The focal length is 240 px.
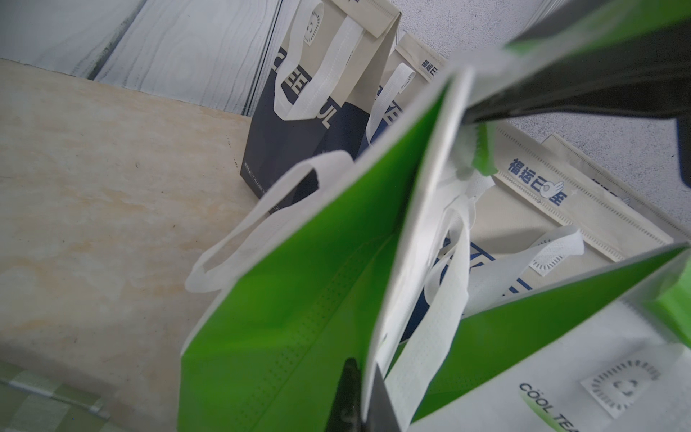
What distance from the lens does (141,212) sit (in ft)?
0.869

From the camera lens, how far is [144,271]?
232 mm

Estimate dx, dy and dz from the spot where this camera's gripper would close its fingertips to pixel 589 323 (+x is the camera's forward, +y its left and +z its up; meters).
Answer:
(0.011, -0.103, 0.012)

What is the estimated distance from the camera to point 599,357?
4.13 inches

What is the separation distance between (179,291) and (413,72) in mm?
402

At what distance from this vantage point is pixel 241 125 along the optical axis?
44.3 centimetres

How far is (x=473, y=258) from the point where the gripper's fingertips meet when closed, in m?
0.167

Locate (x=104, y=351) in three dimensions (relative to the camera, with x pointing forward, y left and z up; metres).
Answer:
(0.188, 0.195, -0.089)

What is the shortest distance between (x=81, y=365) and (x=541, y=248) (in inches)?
13.36

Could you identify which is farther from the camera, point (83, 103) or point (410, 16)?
point (410, 16)

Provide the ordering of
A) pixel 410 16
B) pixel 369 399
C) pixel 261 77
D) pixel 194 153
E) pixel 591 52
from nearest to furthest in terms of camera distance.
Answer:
pixel 591 52, pixel 369 399, pixel 194 153, pixel 261 77, pixel 410 16

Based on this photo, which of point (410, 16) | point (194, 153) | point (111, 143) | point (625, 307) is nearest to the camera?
point (625, 307)

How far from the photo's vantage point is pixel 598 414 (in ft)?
0.336

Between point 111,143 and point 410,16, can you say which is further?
point 410,16

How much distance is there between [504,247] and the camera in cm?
21.0

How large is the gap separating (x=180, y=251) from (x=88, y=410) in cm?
13.3

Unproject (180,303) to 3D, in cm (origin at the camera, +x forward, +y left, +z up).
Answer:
(23.1, 16.6, -6.6)

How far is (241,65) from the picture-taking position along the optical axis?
43.4cm

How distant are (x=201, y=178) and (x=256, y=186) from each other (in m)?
0.074

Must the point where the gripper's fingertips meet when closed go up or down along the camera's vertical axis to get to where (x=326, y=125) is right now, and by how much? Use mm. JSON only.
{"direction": "up", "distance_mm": 151}

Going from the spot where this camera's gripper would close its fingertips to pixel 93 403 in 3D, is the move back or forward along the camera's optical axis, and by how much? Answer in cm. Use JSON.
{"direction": "forward", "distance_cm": 7.2}

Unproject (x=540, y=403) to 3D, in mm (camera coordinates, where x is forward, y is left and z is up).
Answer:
(117, -90, -79)

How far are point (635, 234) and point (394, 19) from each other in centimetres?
24.6

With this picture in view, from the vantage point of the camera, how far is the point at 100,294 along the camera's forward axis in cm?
20.7

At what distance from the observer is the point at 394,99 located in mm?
374

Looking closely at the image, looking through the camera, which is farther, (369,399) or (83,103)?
(83,103)

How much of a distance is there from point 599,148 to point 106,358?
93.3cm
